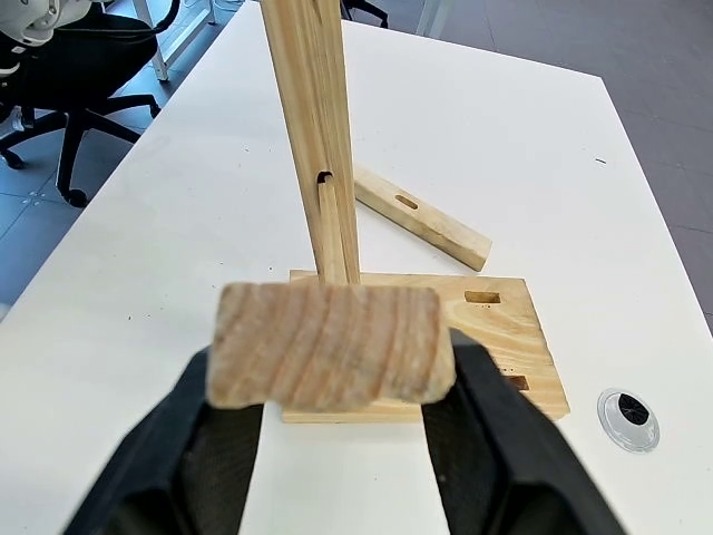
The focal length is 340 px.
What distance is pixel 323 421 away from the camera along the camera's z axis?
23.8 cm

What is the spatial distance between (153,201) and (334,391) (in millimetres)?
370

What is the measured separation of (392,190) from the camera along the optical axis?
0.36 meters

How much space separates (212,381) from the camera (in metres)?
0.06

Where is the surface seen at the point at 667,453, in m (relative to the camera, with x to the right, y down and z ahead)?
(0.246, 0.120, 0.258)

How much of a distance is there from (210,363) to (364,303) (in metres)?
0.03

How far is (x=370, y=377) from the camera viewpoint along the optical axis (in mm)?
61

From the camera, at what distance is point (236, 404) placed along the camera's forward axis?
0.06m

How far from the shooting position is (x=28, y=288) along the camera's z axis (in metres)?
0.29

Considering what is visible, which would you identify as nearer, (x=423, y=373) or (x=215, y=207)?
(x=423, y=373)

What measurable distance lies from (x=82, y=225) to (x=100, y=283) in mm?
77

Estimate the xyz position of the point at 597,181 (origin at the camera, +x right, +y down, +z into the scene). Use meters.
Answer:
(0.306, -0.145, 0.419)

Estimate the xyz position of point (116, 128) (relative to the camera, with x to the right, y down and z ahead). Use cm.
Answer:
(-77.5, -56.4, 112.3)

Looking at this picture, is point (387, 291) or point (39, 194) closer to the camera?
point (387, 291)

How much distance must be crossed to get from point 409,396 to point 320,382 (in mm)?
17

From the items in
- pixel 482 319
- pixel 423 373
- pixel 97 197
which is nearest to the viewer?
pixel 423 373

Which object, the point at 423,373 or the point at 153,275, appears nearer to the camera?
the point at 423,373

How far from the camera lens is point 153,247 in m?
0.32

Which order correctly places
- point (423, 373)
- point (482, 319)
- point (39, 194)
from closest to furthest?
1. point (423, 373)
2. point (482, 319)
3. point (39, 194)

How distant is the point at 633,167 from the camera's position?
437mm

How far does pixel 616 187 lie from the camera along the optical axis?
0.41 metres

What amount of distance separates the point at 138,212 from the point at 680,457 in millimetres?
520
